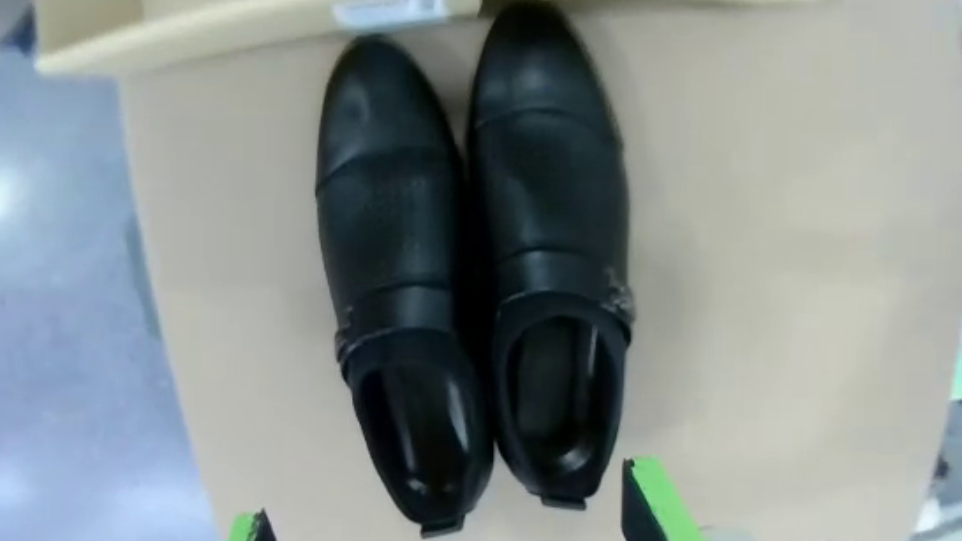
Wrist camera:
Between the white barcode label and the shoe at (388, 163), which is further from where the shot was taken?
The shoe.
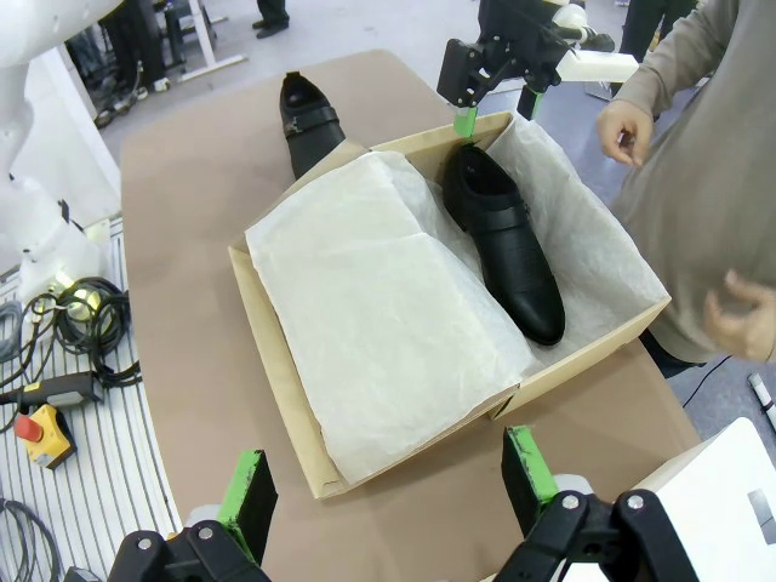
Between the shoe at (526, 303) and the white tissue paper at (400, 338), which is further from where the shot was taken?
The shoe.
